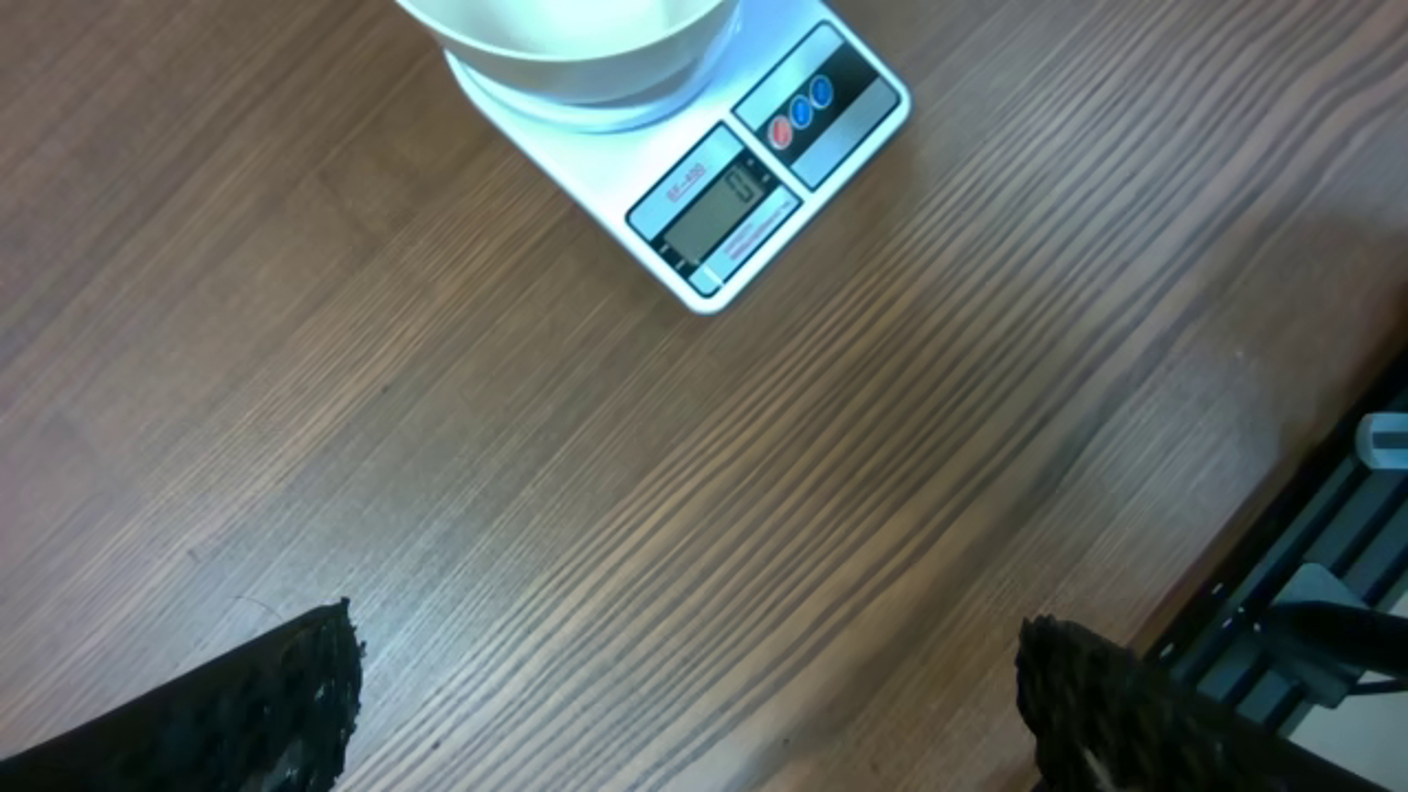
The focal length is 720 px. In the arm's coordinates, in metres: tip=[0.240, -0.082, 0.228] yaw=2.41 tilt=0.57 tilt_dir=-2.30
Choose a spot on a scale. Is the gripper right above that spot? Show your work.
Scale: at (707, 163)
Going straight down, the gripper lands at: (704, 526)
Gap right in the picture ≈ 0.000 m
Gap up in the picture ≈ 0.168 m
Picture right, in the arm's axes = (cos(yaw), sin(yaw)) = (cos(2.41), sin(2.41)) = (-0.744, 0.668)
Picture up, in the arm's axes = (-sin(yaw), cos(yaw)) = (-0.668, -0.744)
Move = gap right · picture right + gap up · picture up = 0.000 · (-0.744, 0.668) + 0.168 · (-0.668, -0.744) = (-0.112, -0.125) m
Target = tip + move = (0.240, -0.082) + (-0.112, -0.125) = (0.128, -0.207) m
Distance to move = √((-0.112)² + (-0.125)²) = 0.168 m
Lined up (within 0.02 m)? 0.168 ≥ 0.02, so no
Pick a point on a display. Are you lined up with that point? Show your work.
Display: at (731, 199)
Going straight down, the gripper lands at: (704, 526)
Gap right in the picture ≈ 0.012 m
Gap up in the picture ≈ 0.152 m
Picture right, in the arm's axes = (cos(yaw), sin(yaw)) = (cos(2.41), sin(2.41)) = (-0.744, 0.668)
Picture up, in the arm's axes = (-sin(yaw), cos(yaw)) = (-0.668, -0.744)
Move = gap right · picture right + gap up · picture up = 0.012 · (-0.744, 0.668) + 0.152 · (-0.668, -0.744) = (-0.110, -0.105) m
Target = tip + move = (0.240, -0.082) + (-0.110, -0.105) = (0.130, -0.187) m
Distance to move = √((-0.110)² + (-0.105)²) = 0.152 m
Lined up (within 0.02 m)? 0.152 ≥ 0.02, so no
